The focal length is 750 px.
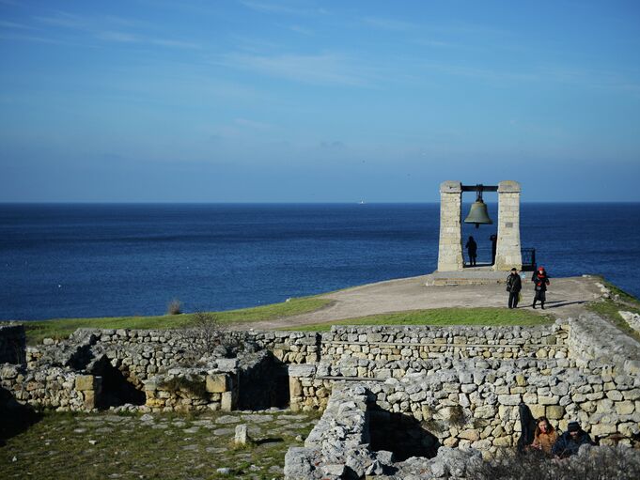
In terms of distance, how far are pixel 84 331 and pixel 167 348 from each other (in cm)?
308

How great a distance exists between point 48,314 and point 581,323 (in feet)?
148

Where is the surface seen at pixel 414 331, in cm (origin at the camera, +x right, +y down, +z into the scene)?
(229, 220, 1794)

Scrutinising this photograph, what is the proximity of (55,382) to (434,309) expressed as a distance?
13168 millimetres

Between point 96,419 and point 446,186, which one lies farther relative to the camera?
point 446,186

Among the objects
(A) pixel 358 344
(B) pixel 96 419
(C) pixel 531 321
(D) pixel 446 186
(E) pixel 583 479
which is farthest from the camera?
(D) pixel 446 186

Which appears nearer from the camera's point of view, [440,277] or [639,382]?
[639,382]

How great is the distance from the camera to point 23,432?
1298cm

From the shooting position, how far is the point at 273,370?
16.9 metres

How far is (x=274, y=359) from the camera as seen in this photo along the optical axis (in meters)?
17.4

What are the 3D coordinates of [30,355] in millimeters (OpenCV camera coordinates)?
(-6644, 2655, 17199)

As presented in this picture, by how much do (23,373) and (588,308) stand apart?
16.6 meters

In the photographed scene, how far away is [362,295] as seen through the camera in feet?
95.5

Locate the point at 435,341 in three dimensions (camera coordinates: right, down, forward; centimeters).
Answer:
(276, 242, 1775)

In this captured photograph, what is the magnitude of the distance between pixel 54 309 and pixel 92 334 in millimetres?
41174

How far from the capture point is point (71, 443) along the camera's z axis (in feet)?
40.0

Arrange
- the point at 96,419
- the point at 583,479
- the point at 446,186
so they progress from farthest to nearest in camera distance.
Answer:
the point at 446,186 > the point at 96,419 > the point at 583,479

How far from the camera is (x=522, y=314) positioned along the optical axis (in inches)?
879

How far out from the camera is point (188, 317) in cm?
2605

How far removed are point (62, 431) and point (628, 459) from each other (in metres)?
9.34

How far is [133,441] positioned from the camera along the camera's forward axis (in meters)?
12.2

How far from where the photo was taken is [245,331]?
1774cm

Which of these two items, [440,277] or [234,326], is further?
[440,277]
